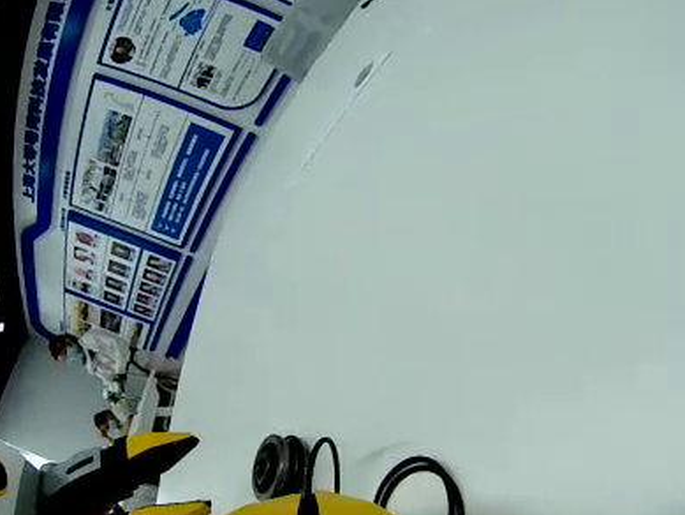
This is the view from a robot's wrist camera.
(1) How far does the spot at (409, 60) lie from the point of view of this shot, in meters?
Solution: Maybe 0.320 m.
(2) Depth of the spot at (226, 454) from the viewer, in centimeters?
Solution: 31.0 cm.
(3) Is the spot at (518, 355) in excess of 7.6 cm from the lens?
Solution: Yep.
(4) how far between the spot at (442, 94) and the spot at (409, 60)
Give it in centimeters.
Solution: About 11.2 cm apart.
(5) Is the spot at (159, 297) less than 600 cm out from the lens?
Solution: Yep.
